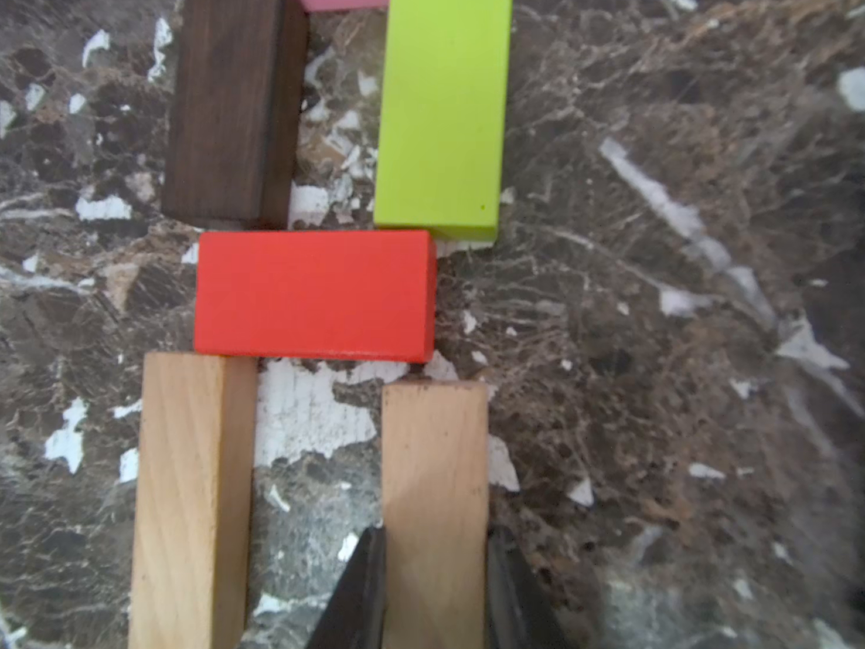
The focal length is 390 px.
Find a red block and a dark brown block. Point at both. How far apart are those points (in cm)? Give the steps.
Red block: pixel (314, 296), depth: about 9.7 cm
Dark brown block: pixel (235, 105), depth: about 10.3 cm
Offset in the image plane: about 5.2 cm
Depth offset = 10.3 - 9.7 = 0.6 cm
Total distance = sqrt(offset in the image plane^2 + depth offset^2) = sqrt(5.2^2 + 0.6^2) = 5.2 cm
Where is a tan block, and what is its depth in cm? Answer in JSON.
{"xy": [191, 509], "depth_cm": 10.1}
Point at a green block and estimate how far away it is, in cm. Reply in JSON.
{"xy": [445, 105], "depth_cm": 9.4}
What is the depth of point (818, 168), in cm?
9.4
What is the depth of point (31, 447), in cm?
12.7
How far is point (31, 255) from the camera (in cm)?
13.0
